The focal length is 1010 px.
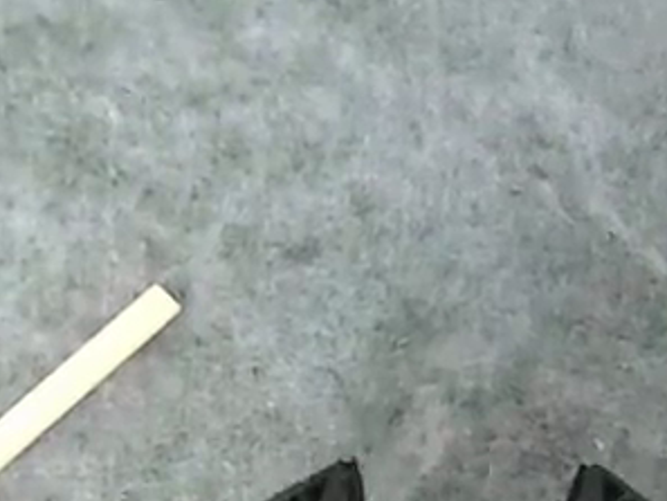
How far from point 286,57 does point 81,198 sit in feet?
0.124

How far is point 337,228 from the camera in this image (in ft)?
0.519

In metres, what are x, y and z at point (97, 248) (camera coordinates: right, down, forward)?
(-0.035, 0.000, 0.157)

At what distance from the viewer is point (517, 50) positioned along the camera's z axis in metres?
0.163

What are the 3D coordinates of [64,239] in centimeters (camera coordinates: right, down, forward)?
(-4.0, -0.1, 15.7)

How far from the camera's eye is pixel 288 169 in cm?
16.0

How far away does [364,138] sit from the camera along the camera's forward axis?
160 mm

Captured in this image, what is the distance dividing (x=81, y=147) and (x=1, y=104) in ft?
0.043

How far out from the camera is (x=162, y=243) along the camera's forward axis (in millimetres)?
158

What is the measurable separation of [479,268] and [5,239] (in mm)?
71

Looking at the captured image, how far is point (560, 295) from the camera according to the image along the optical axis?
0.514 ft

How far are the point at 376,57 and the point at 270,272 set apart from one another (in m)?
0.038

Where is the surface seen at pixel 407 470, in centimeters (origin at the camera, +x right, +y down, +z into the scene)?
(1.1, 3.4, 15.2)

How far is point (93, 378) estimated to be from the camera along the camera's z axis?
153 mm

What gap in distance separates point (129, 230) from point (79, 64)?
2.6 cm

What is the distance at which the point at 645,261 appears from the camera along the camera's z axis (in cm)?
15.8

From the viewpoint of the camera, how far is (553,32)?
0.536 feet

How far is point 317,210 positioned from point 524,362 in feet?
0.131
